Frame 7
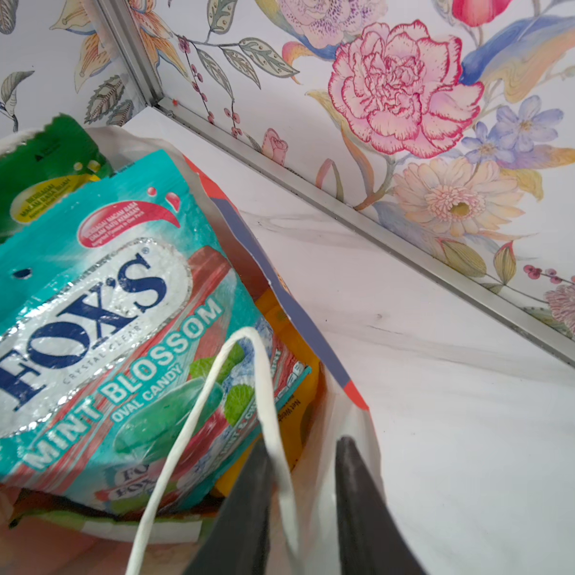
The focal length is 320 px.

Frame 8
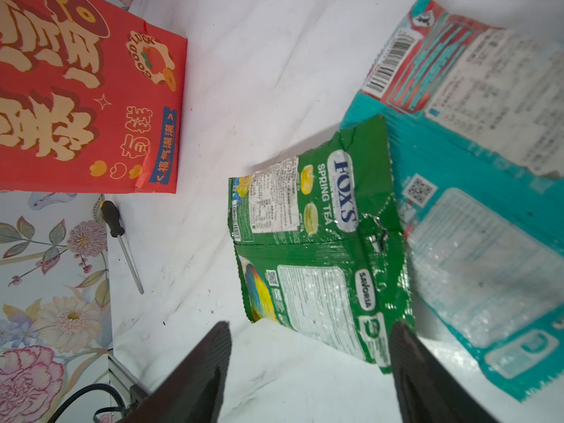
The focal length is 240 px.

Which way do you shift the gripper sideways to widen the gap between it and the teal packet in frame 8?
Left.
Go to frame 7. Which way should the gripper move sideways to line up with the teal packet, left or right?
Left.
